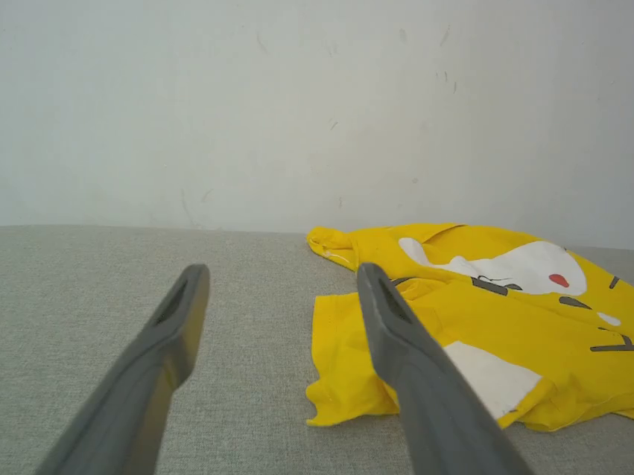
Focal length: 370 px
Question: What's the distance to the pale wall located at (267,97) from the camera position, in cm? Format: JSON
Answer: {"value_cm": 52.5}

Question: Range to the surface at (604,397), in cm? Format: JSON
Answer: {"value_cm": 25.3}

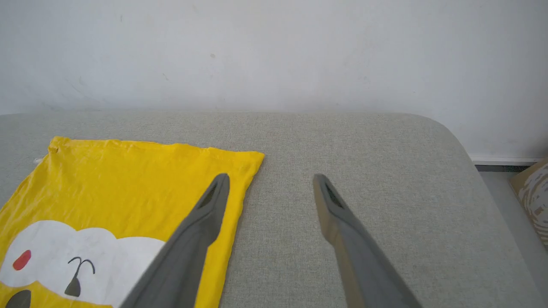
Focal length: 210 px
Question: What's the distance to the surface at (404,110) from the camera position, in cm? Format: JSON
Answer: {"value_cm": 47.3}

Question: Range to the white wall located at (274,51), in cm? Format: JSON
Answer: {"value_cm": 39.2}

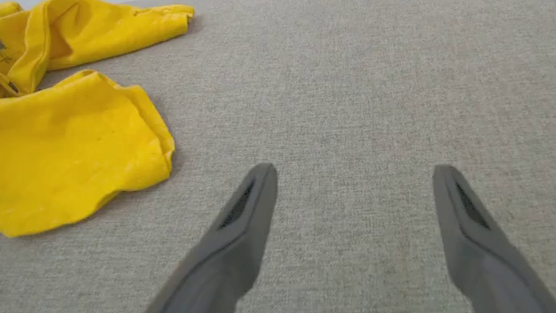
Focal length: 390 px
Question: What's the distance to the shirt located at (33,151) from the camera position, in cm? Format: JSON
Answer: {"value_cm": 21.9}

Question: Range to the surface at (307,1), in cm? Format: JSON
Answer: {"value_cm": 30.8}

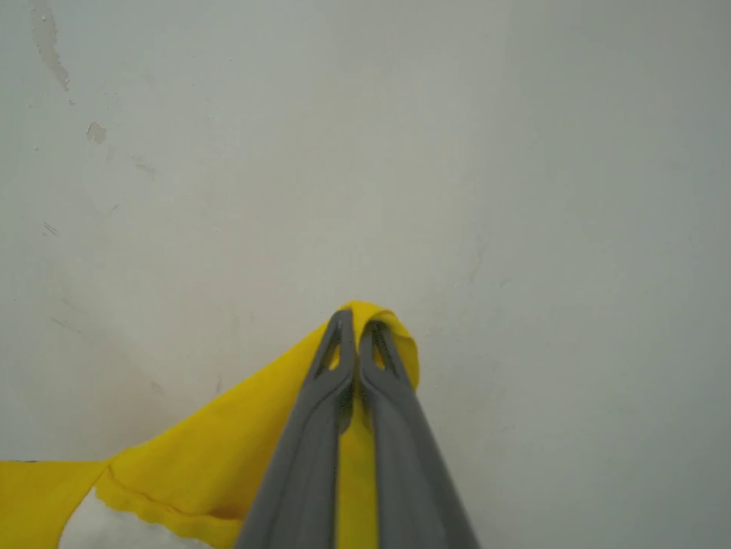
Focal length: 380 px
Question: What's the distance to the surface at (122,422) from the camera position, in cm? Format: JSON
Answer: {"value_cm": 37.7}

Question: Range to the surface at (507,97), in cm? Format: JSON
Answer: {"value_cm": 31.7}

